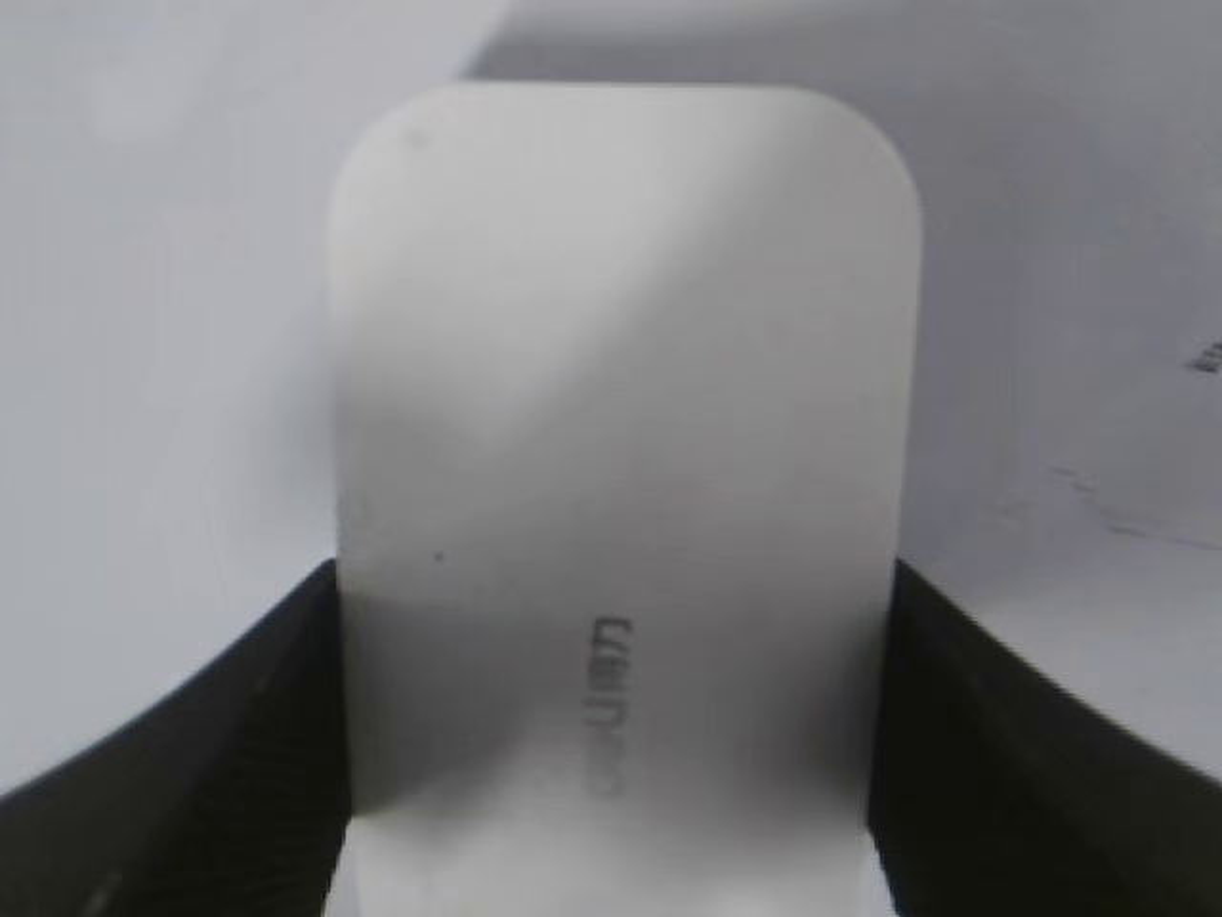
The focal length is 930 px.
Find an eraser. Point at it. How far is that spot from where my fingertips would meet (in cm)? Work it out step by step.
Where the fingertips would meet: pixel (606, 620), depth ≈ 12.1 cm
Eraser: pixel (623, 419), depth ≈ 9.4 cm
Ahead = object depth - fingertip depth = 9.4 - 12.1 = -2.7 cm
Right of the fingertips ≈ 0.2 cm
Down from the fingertips ≈ -2.6 cm
Total distance = sqrt(ahead^2 + right^2 + down^2) = sqrt((-2.7)^2 + 0.2^2 + (-2.6)^2) = 3.8 cm
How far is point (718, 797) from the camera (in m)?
0.103
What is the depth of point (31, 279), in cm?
14.5
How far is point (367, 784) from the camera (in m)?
0.104
